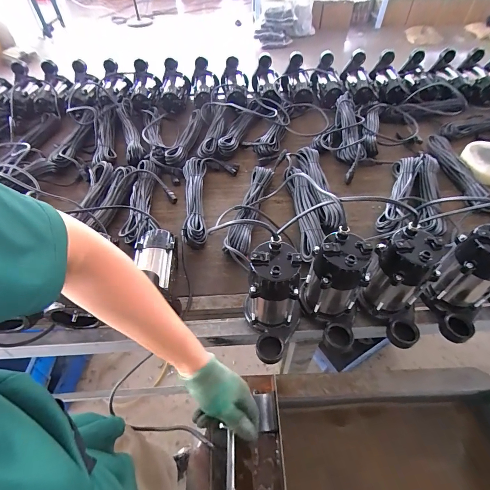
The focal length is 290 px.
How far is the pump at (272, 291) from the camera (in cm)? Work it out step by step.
Edge pixels: (274, 236), (270, 364)
True size ~ 24.2 cm
Apparent size = sqrt((274 - 270)**2 + (364 - 236)**2) = 128 px
Depth = focal length * true size / apparent size = 290 * 24.2 / 128 = 54.8 cm
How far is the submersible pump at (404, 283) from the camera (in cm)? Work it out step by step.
Edge pixels: (423, 229), (389, 341)
True size ~ 22.7 cm
Apparent size = sqrt((423 - 389)**2 + (341 - 229)**2) = 117 px
Depth = focal length * true size / apparent size = 290 * 22.7 / 117 = 56.3 cm
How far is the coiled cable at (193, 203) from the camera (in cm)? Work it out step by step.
Edge pixels: (194, 157), (194, 248)
True size ~ 27.0 cm
Apparent size = 248 - 157 = 91 px
Depth = focal length * true size / apparent size = 290 * 27.0 / 91 = 86.0 cm
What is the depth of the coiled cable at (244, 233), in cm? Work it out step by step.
Edge pixels: (259, 166), (230, 256)
True size ~ 26.3 cm
Apparent size = sqrt((259 - 230)**2 + (256 - 166)**2) = 95 px
Depth = focal length * true size / apparent size = 290 * 26.3 / 95 = 80.3 cm
